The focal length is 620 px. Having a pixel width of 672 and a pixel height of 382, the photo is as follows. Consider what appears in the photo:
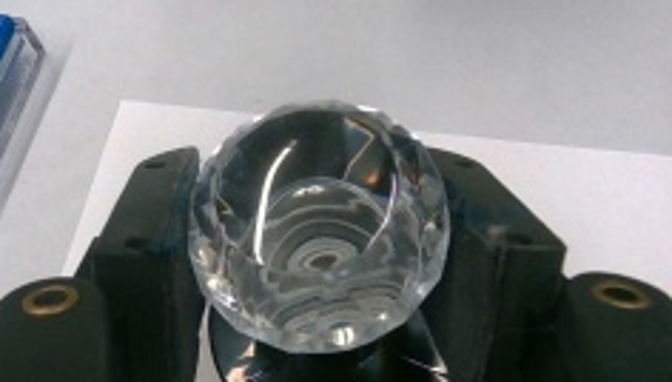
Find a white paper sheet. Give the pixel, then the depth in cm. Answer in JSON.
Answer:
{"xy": [582, 212], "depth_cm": 14.6}

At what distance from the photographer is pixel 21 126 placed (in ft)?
0.540

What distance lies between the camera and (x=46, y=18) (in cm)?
18.1

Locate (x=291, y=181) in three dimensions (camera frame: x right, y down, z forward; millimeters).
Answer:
(-6, -1, 77)

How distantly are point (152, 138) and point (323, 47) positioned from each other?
52 millimetres

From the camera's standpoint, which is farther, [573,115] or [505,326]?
[573,115]

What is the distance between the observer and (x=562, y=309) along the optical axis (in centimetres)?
7.2

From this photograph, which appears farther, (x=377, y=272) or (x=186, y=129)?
(x=186, y=129)

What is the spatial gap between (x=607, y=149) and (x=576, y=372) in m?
0.099

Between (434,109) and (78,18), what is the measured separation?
0.107 m

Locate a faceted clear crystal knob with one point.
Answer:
[317,229]

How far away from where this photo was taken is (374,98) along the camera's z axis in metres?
0.162

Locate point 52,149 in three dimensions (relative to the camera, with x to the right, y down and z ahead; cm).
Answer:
(-7.6, -1.1, 16.1)

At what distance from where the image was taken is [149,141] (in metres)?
0.160

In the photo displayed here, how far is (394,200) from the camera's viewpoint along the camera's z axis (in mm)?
77

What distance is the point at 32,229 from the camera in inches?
5.93

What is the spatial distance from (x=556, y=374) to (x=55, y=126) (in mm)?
143

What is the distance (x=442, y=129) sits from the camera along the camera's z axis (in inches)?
6.18
